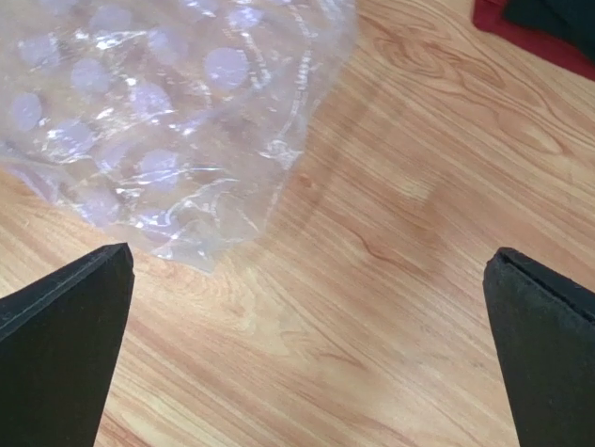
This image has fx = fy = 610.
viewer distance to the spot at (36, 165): 39.7 centimetres
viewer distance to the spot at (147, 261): 38.9 centimetres
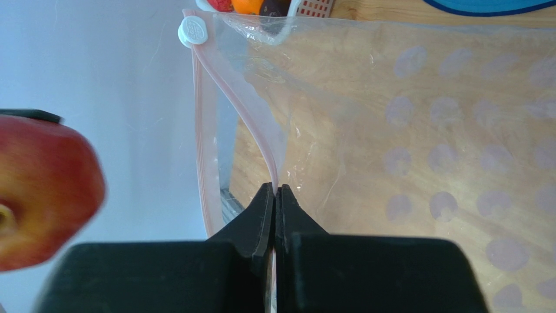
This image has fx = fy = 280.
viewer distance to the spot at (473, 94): 29.7 centimetres
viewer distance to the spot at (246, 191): 70.9 centimetres
